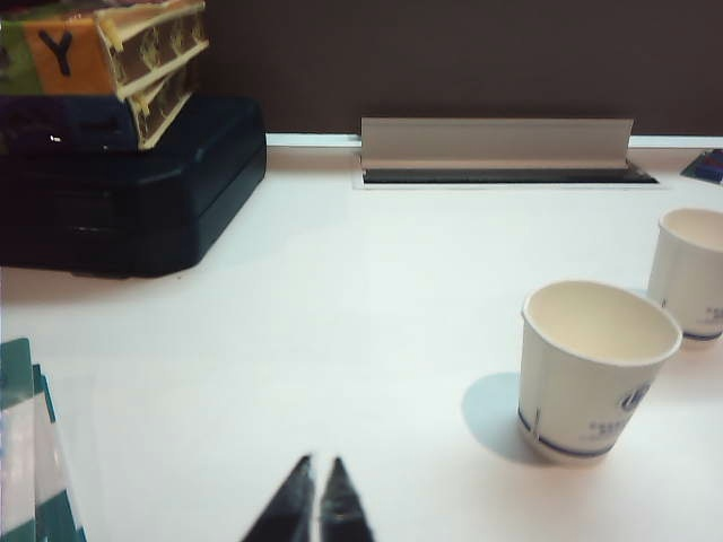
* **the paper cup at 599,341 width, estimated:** 6.4cm
